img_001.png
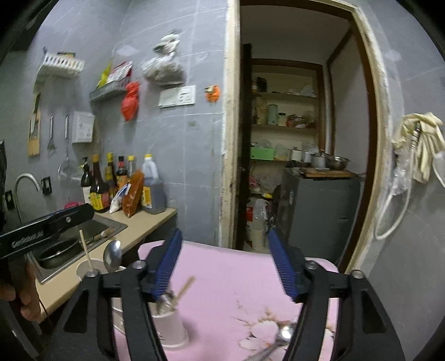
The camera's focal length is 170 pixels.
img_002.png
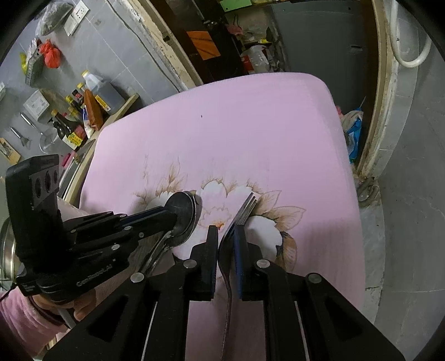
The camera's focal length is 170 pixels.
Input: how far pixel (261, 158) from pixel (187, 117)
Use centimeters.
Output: 14.5 cm
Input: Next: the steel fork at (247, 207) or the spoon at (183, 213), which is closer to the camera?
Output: the steel fork
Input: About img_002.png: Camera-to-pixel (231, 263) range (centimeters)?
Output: 12.3 cm
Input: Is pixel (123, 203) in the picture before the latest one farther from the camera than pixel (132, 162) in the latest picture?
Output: yes
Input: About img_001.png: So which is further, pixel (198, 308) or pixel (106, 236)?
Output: pixel (106, 236)
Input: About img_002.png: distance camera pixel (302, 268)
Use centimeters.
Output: 10.1 cm
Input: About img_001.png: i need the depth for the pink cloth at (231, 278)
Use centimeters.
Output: 36.4 cm
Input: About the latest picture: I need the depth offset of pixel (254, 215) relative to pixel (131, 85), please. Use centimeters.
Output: -39.6 cm
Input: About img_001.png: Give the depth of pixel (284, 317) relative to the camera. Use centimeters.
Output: 25.3 cm
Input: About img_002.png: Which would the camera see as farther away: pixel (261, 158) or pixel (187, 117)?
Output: pixel (187, 117)
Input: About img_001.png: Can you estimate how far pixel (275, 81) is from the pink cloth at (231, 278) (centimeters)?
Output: 208.5 cm
